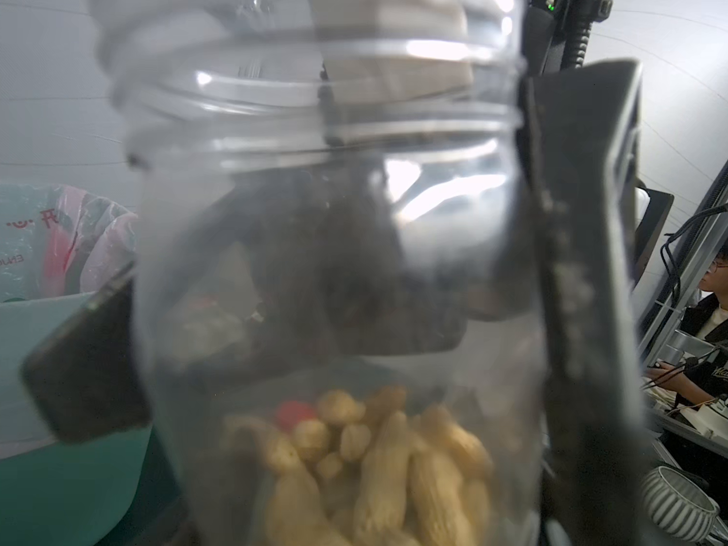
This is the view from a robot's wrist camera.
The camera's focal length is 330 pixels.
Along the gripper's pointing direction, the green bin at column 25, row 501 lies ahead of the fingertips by 66 millimetres.
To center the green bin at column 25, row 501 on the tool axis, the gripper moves 234 millimetres to the left and 129 millimetres down.
